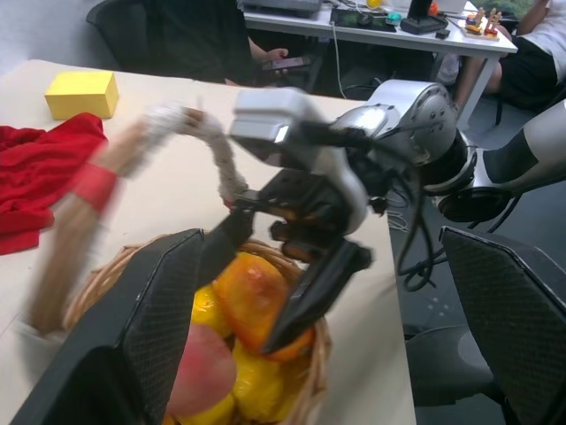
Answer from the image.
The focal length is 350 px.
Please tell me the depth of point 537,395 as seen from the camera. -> The z-distance from the camera to point 537,395 is 0.064 metres.
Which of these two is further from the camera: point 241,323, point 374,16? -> Of point 241,323 and point 374,16, the more remote from the camera is point 374,16.
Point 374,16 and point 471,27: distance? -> From point 374,16 to point 471,27 it is 0.357 metres.
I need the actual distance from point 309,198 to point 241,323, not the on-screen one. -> Measured in 3D, the distance from point 309,198 to point 241,323 is 0.119 metres.
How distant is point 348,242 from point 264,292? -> From point 264,292 to point 348,242 it is 0.091 metres.
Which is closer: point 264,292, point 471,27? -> In the comparison between point 264,292 and point 471,27, the closer to the camera is point 264,292.
